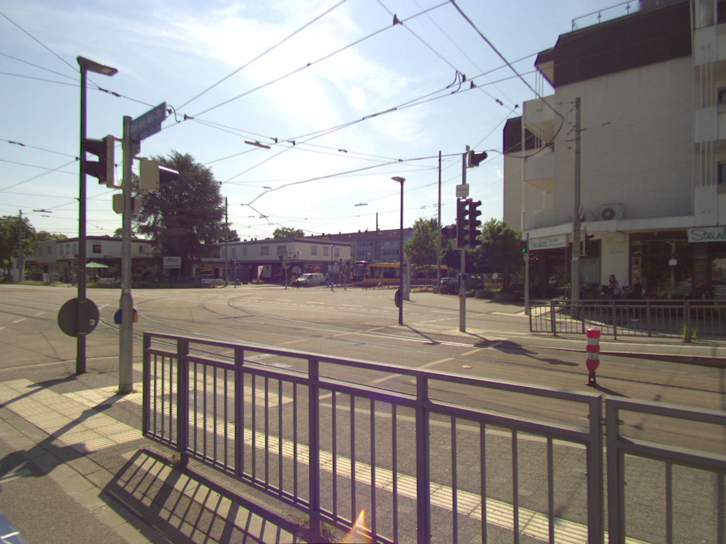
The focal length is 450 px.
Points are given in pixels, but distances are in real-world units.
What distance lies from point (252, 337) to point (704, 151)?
1837 centimetres

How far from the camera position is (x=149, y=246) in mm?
73207

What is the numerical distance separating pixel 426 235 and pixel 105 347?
39.4 m

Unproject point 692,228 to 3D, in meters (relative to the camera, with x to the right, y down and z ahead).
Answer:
(12.06, -1.54, 17.52)

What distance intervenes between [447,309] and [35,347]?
18.1 metres

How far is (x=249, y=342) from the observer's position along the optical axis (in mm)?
10596

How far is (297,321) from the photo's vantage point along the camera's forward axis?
1566 centimetres

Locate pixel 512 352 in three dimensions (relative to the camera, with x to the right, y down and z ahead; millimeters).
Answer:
(3204, 1696, 9991)

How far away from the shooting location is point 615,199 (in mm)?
20217

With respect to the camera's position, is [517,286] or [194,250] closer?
[517,286]

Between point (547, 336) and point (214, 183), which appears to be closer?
point (547, 336)

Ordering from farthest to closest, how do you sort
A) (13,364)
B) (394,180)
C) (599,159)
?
1. (599,159)
2. (394,180)
3. (13,364)

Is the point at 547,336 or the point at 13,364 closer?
the point at 13,364

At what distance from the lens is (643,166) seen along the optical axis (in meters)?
19.6

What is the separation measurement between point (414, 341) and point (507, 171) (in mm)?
25127

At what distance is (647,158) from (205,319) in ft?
61.5

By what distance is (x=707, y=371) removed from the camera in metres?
8.40

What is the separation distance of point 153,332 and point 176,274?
2203 inches

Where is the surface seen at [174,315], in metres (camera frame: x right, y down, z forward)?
(-7.15, 1.62, 16.71)

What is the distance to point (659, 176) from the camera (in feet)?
63.3

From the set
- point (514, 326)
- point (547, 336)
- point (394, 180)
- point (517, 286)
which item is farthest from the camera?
point (517, 286)

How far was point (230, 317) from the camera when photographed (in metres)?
16.7

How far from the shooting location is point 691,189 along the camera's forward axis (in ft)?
61.3
